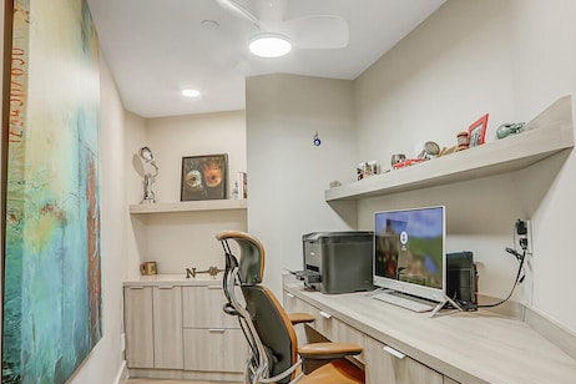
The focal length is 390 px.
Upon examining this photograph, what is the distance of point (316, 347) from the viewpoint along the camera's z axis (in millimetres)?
1717

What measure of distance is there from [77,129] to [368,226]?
2.28 meters

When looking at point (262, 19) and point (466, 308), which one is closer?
point (466, 308)

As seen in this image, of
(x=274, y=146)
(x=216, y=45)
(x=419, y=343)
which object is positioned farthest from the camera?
(x=274, y=146)

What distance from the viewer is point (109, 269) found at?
115 inches

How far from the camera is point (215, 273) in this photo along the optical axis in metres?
4.09

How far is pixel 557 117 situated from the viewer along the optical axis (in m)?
1.27

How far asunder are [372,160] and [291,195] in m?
0.75

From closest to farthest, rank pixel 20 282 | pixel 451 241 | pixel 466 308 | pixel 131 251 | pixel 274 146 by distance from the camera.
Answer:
pixel 20 282, pixel 466 308, pixel 451 241, pixel 274 146, pixel 131 251

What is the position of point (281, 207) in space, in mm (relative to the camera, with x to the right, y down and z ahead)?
(-52, 137, 3358)

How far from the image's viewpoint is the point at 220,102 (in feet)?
13.7

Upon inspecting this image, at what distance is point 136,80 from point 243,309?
2.48m

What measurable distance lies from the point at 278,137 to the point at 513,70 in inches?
77.2

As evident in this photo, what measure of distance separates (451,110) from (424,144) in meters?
0.26

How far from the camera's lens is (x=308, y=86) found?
3.51m

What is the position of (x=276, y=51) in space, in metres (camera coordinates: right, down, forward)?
(-0.07, -0.87, 2.47)

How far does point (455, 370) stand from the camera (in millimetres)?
1119

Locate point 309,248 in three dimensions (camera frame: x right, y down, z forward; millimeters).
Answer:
(166, 421, 2866)

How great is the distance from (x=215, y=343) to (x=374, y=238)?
1910 mm

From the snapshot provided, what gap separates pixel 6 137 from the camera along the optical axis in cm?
113

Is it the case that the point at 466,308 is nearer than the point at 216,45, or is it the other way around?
the point at 466,308

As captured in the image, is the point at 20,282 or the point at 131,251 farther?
the point at 131,251

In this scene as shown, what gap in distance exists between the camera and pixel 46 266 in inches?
52.1
